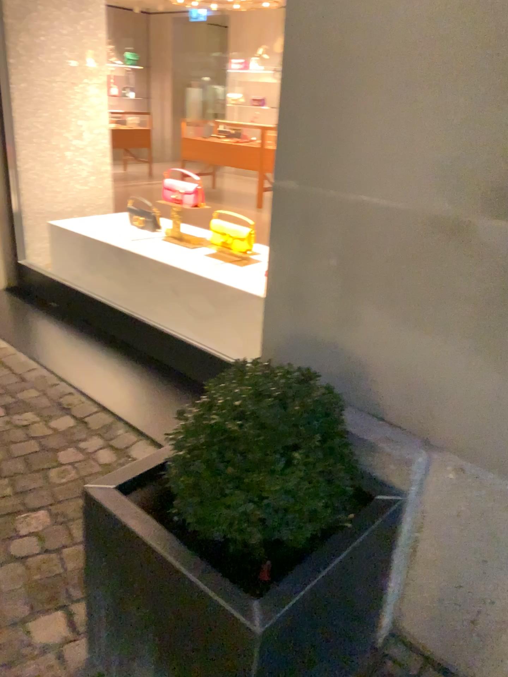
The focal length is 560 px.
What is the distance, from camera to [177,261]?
9.52 ft

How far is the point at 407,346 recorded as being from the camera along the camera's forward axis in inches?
50.3

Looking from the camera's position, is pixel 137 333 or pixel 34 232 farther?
pixel 34 232

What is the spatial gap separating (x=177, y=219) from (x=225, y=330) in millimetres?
1197

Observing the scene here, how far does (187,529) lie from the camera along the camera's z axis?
1132 millimetres

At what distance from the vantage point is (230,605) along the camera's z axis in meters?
0.94

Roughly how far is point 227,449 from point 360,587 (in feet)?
1.52

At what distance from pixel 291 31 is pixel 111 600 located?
1309 mm

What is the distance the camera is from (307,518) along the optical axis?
43.5 inches

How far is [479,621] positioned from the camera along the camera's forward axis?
1.30 meters

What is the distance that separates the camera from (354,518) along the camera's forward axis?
1.16 metres

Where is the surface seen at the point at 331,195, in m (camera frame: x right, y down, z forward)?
(0.18, -0.32, 1.32)

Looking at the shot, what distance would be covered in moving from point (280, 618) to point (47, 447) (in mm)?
1474

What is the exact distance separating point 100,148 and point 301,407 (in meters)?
3.36

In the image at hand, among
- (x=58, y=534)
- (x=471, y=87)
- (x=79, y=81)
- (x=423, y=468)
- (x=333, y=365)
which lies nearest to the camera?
(x=471, y=87)

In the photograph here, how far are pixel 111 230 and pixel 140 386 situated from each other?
1.28 m

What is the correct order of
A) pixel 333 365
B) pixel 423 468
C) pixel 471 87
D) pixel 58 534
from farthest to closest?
pixel 58 534 → pixel 333 365 → pixel 423 468 → pixel 471 87

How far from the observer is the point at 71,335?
10.0 feet

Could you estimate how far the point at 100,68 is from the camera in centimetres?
373

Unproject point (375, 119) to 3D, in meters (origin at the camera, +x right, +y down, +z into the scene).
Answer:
(0.26, -0.45, 1.19)

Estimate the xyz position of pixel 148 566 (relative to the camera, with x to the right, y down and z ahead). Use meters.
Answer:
(-0.20, 0.44, 1.07)

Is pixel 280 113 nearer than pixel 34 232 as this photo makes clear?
Yes

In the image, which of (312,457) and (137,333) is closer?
(312,457)
